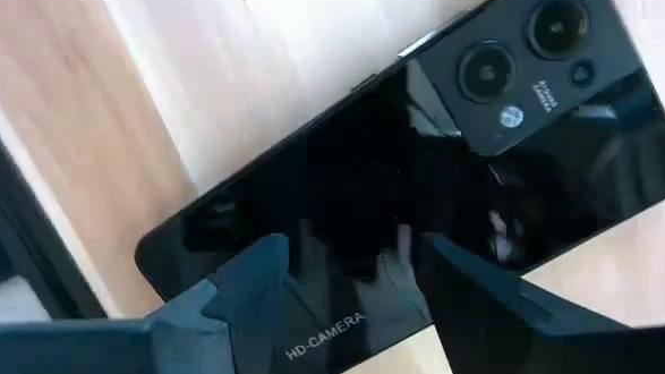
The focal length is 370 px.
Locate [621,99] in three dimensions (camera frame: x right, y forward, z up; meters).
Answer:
(0.081, 0.102, 0.025)

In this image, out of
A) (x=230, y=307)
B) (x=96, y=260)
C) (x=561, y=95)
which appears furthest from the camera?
(x=96, y=260)

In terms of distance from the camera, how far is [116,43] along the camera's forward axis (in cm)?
11.1

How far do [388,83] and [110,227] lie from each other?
0.343ft

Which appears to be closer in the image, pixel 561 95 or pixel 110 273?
pixel 561 95

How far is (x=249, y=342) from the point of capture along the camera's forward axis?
0.071 m

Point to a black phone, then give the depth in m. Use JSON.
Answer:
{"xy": [417, 177], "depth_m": 0.106}

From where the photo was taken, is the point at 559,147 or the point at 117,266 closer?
the point at 559,147

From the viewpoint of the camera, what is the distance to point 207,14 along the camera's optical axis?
4.27 inches

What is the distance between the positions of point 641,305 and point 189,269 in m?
0.152

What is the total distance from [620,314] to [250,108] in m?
0.143

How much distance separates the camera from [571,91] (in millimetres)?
102

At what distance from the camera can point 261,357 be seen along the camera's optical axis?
0.080 metres

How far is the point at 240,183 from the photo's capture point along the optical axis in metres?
0.110

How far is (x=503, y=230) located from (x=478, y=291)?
0.138 ft

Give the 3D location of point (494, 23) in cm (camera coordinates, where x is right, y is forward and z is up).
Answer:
(4.3, 9.7, 4.4)

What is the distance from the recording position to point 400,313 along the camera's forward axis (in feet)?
0.383

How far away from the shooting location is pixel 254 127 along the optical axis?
116mm
